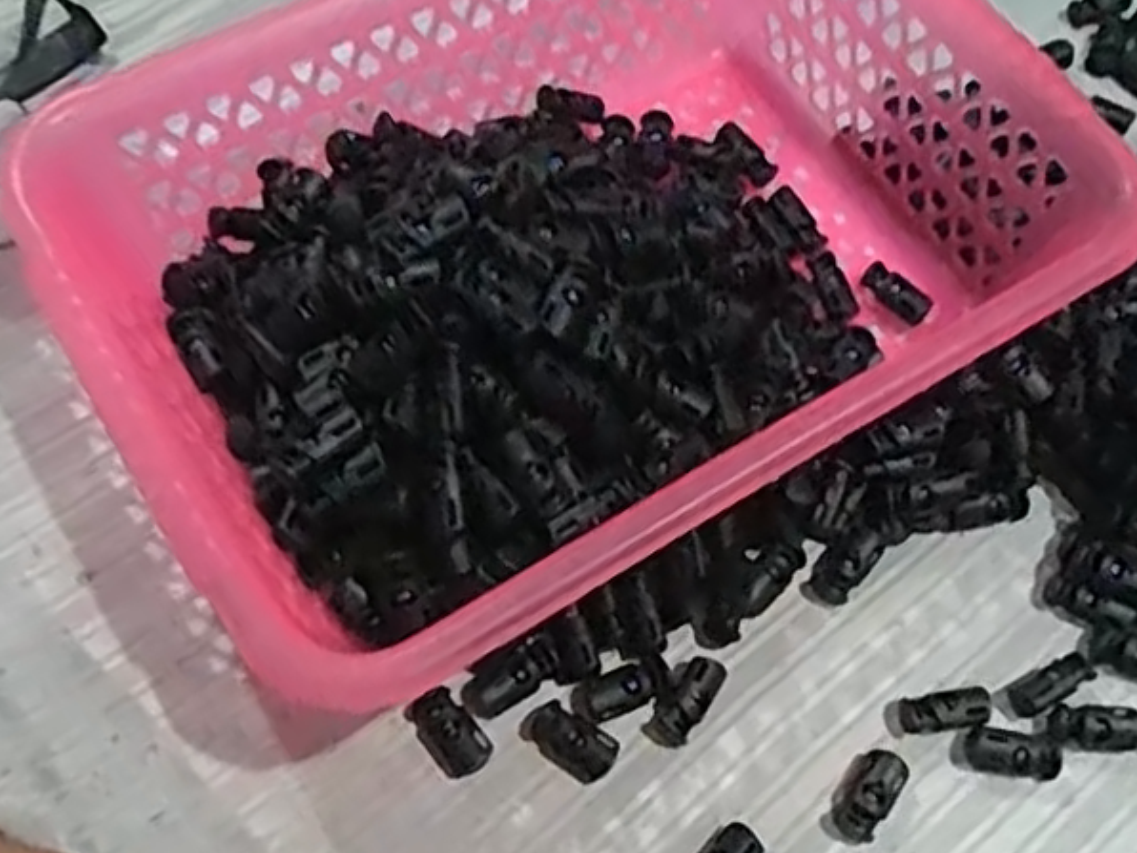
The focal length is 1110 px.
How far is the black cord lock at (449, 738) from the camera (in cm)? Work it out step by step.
Endpoints: (422, 695), (477, 773)
Actual size: about 2.8 cm
Apparent size = sqrt((477 - 422)^2 + (773 - 695)^2) = 95 px
Depth = focal length * actual size / apparent size = 1110 * 2.8 / 95 = 32.7 cm
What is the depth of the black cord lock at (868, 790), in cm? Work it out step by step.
Endpoints: (891, 750), (841, 840)
Actual size: about 3.1 cm
Apparent size = sqrt((891 - 841)^2 + (840 - 750)^2) = 103 px
Depth = focal length * actual size / apparent size = 1110 * 3.1 / 103 = 33.4 cm
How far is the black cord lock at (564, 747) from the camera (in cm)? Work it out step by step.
Endpoints: (529, 713), (611, 769)
Actual size: about 3.0 cm
Apparent size = sqrt((611 - 529)^2 + (769 - 713)^2) = 99 px
Depth = focal length * actual size / apparent size = 1110 * 3.0 / 99 = 33.6 cm
